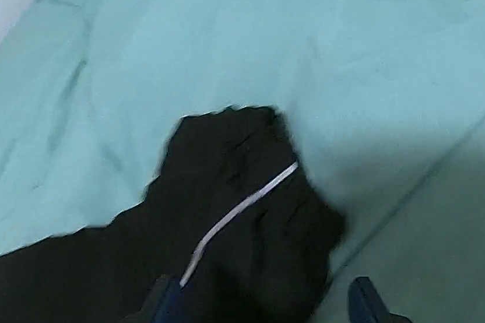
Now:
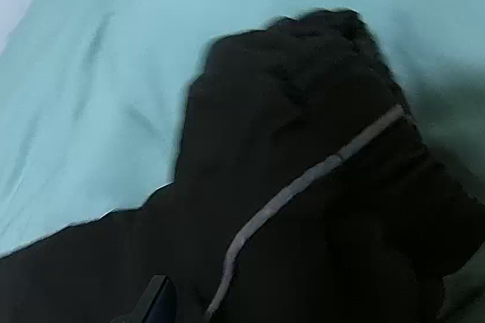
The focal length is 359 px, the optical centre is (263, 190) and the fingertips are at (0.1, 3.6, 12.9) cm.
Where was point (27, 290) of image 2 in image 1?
[6, 295]
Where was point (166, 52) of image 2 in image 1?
[138, 104]
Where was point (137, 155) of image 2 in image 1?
[106, 182]
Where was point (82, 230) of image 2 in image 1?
[59, 241]
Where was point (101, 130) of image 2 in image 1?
[77, 161]
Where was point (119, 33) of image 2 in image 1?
[97, 81]
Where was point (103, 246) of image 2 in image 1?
[77, 257]
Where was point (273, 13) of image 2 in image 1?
[222, 97]
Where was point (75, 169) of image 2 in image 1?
[51, 191]
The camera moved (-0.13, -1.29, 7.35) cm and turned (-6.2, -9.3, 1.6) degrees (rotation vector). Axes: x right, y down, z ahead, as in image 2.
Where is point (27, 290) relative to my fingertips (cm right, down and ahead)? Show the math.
In image 1: (6, 295)
Lens distortion: too large to triangulate
Depth ≈ 22.8 cm
Right of the camera ≈ -18.5 cm
Down from the camera ≈ 7.8 cm
Offset = (right, down, depth) - fingertips = (-18.5, 7.8, 22.8) - (0.1, 3.6, 12.9) = (-18.6, 4.2, 9.9) cm
Would the fingertips close on that exact spot? no
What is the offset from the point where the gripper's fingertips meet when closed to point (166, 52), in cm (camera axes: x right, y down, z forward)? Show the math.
In image 1: (138, 104)
Lens distortion: too large to triangulate
Depth ≈ 19.5 cm
Right of the camera ≈ -5.7 cm
Down from the camera ≈ -8.1 cm
Offset = (right, down, depth) - fingertips = (-5.7, -8.1, 19.5) - (0.1, 3.6, 12.9) = (-5.8, -11.7, 6.6) cm
Would the fingertips close on that exact spot? no
